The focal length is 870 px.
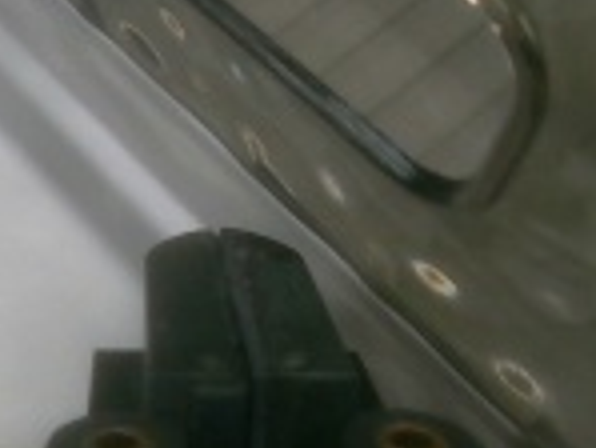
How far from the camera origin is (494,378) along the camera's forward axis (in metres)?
0.11

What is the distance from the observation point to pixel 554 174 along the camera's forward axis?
7.9 centimetres

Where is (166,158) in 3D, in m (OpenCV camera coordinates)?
(-0.021, -0.010, 0.134)

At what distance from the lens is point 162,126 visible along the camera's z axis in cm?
13.6

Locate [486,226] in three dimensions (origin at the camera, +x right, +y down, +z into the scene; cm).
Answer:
(1.8, 0.0, 9.2)

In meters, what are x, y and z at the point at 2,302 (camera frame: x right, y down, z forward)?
(-0.043, 0.011, 0.120)

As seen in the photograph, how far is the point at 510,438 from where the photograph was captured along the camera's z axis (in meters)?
0.12

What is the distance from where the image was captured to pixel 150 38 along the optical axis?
0.13 metres

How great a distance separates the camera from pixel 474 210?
0.09 meters

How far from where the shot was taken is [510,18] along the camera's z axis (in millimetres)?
70

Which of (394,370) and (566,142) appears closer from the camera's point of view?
(566,142)

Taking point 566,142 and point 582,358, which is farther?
point 582,358

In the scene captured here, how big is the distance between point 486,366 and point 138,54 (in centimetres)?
6.9

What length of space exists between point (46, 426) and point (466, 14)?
0.09 meters

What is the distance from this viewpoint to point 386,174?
0.10m

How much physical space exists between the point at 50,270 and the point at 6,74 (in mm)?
37

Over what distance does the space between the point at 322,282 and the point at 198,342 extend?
48 mm

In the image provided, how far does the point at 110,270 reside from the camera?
12.4 centimetres

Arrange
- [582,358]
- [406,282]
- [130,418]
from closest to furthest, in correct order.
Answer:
[130,418], [582,358], [406,282]

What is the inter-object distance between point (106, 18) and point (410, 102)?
49mm

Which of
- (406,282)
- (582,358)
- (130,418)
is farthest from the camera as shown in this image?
(406,282)
